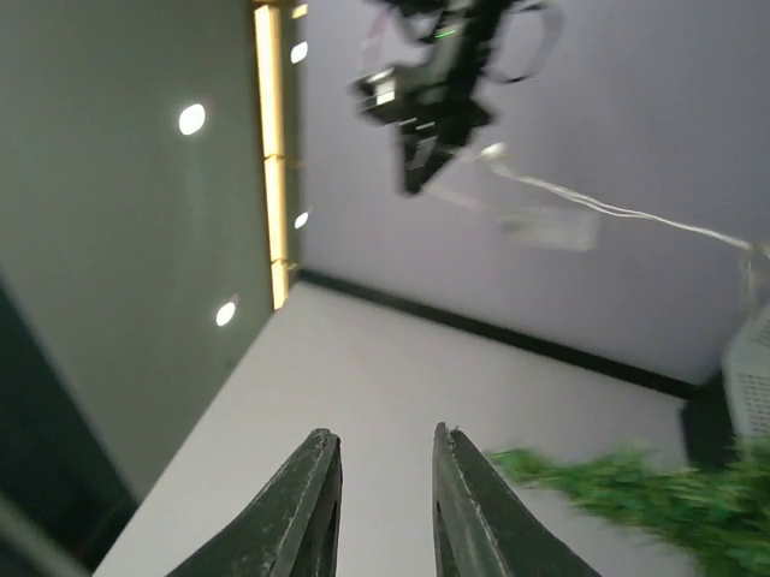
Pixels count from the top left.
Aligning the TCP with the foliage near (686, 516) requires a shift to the right.
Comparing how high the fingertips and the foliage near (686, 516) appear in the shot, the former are higher.
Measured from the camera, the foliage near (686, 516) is 0.268 metres away.
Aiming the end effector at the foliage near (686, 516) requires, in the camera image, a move down.
